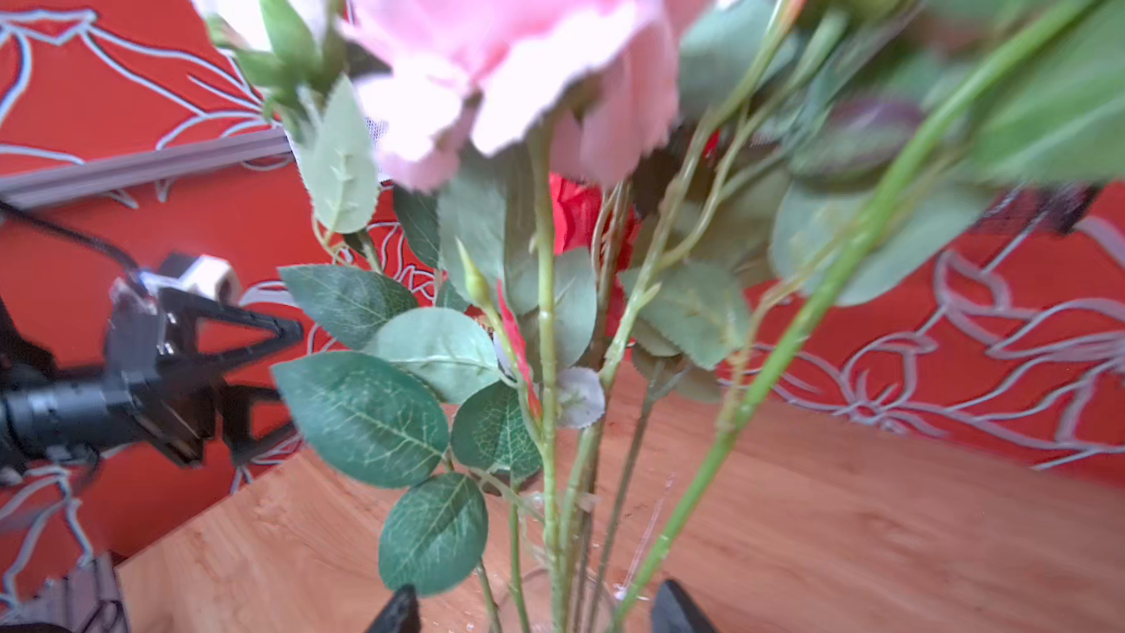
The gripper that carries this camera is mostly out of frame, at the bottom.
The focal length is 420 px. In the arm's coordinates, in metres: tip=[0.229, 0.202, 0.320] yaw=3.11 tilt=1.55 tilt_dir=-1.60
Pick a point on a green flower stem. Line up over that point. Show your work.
Green flower stem: at (864, 237)
Where the gripper would land: below the picture
Error right in the picture ≈ 0.085 m
Error up in the picture ≈ 0.035 m
Picture right, in the arm's axes = (cos(yaw), sin(yaw)) = (cos(3.11), sin(3.11)) = (-1.000, 0.032)
Picture up, in the arm's axes = (-sin(yaw), cos(yaw)) = (-0.032, -1.000)
Move = error right * picture right + error up * picture up = 0.085 * (-1.000, 0.032) + 0.035 * (-0.032, -1.000) = (-0.086, -0.032) m
New position = tip + move = (0.229, 0.202) + (-0.086, -0.032) = (0.143, 0.170) m
Distance to move = sqrt((-0.086)^2 + (-0.032)^2) = 0.092 m
Lined up before the move (within 0.02 m)? 0.092 >= 0.02, so no
